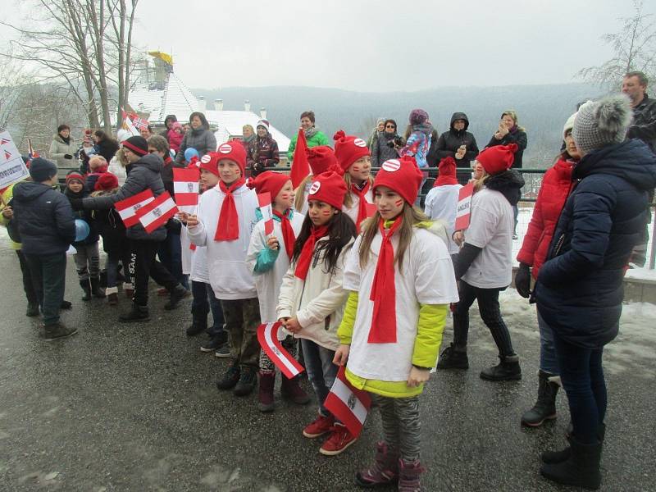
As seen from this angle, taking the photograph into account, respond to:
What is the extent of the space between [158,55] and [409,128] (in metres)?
36.9

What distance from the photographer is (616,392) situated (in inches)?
142

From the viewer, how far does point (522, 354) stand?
14.2ft

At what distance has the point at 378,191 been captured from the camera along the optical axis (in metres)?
2.44

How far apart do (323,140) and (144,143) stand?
3.24 meters

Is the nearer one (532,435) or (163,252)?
(532,435)

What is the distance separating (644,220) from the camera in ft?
8.32

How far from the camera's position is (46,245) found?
483 centimetres

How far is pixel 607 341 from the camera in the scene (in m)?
2.42

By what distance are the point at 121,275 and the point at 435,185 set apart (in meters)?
4.91

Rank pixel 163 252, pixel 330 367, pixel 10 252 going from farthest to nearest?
pixel 10 252 > pixel 163 252 > pixel 330 367

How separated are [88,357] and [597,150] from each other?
4.59 meters

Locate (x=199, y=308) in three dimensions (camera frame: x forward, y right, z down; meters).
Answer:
(4.98, -1.38, 0.68)

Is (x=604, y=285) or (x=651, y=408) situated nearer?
(x=604, y=285)

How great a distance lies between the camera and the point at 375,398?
104 inches

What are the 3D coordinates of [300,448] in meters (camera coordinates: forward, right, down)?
(3.02, -0.18, 1.32)

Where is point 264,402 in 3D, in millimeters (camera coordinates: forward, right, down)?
(3502, -481, 1183)

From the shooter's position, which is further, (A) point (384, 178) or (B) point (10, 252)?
(B) point (10, 252)

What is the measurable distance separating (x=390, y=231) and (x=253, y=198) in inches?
71.0

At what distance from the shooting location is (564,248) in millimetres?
2436

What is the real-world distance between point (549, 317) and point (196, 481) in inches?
87.7

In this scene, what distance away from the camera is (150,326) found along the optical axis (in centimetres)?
529

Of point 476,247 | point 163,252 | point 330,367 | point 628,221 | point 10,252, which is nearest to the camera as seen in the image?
point 628,221
